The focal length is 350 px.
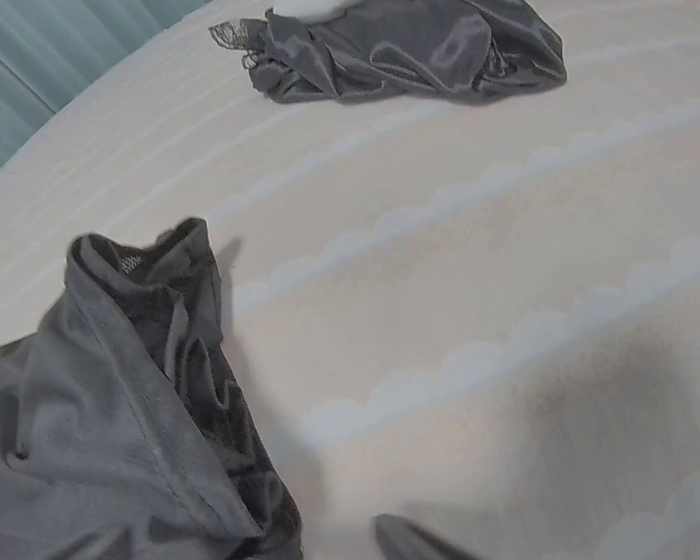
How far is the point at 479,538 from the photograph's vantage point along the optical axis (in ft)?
0.305

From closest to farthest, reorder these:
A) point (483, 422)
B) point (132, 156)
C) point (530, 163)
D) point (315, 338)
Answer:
point (483, 422), point (315, 338), point (530, 163), point (132, 156)

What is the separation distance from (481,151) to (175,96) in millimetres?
396

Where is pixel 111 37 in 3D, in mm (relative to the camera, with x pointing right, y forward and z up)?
(-841, 1049, 1026)

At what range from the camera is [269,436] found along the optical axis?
12.7cm

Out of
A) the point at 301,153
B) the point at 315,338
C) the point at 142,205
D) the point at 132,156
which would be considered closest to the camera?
the point at 315,338

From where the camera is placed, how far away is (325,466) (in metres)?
0.117

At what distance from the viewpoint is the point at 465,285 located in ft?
0.484

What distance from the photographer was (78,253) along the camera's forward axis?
4.48 inches

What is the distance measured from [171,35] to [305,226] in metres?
0.955

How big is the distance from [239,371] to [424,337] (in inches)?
3.21

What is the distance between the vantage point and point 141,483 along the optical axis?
95mm

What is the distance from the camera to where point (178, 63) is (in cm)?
50.4

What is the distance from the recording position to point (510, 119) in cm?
20.0

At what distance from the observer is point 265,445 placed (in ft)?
0.412

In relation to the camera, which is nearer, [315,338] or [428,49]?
[315,338]

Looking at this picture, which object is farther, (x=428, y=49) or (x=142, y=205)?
(x=142, y=205)

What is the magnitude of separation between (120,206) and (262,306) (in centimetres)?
21.4

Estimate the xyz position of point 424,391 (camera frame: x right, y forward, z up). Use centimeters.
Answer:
(2.9, 12.6, -4.0)

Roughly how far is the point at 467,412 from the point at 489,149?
139 millimetres

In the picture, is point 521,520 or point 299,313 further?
point 299,313

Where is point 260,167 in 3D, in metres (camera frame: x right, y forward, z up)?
(-0.058, 0.234, 0.078)

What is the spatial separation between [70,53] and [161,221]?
1.503 metres
